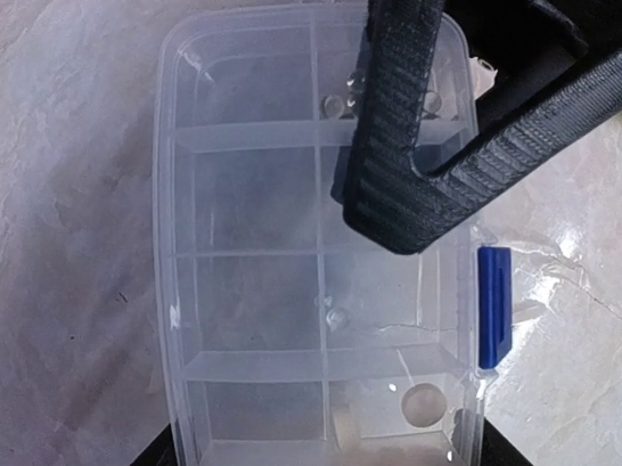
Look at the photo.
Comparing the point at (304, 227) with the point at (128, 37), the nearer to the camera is the point at (304, 227).
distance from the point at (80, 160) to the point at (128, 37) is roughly 3 inches
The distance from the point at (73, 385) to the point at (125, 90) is 6 inches.
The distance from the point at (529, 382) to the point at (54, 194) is 10 inches.
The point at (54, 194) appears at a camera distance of 7 inches.
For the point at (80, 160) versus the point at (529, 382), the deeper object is the point at (80, 160).
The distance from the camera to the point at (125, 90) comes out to 7 inches.
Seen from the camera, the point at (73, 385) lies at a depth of 6 inches.
